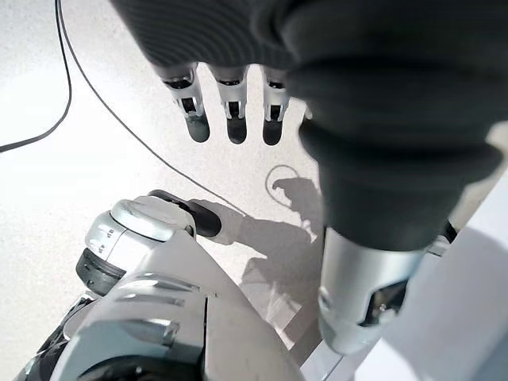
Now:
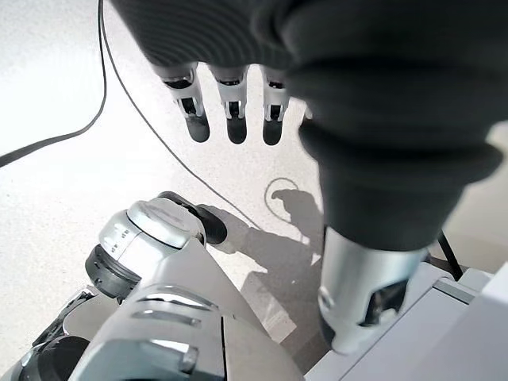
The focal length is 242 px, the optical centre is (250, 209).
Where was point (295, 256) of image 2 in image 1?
[295, 240]
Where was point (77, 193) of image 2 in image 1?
[65, 202]
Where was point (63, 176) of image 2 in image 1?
[49, 187]
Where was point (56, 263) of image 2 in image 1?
[55, 274]
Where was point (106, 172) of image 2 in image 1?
[91, 178]
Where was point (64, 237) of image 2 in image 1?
[59, 248]
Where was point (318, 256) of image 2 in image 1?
[315, 236]
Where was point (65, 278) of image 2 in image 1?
[66, 288]
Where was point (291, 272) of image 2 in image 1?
[290, 255]
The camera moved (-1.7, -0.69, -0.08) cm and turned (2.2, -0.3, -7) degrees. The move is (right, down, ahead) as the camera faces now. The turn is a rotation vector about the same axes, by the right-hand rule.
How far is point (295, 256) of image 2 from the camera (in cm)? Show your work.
Match in image 1: (295, 240)
Lens distortion: small
Corrected for the turn = (295, 240) rotated by (-2.2, 0.3, 7) degrees = (292, 255)
Parallax in x = 292 - 295 = -3 px, too small to triangulate
Estimated depth ≈ 69.1 cm
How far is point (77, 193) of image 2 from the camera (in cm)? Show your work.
Match in image 1: (65, 202)
Lens distortion: small
Corrected for the turn = (65, 202) rotated by (-2.2, 0.3, 7) degrees = (69, 189)
Parallax in x = 69 - 77 = -8 px, too small to triangulate
Estimated depth ≈ 55.7 cm
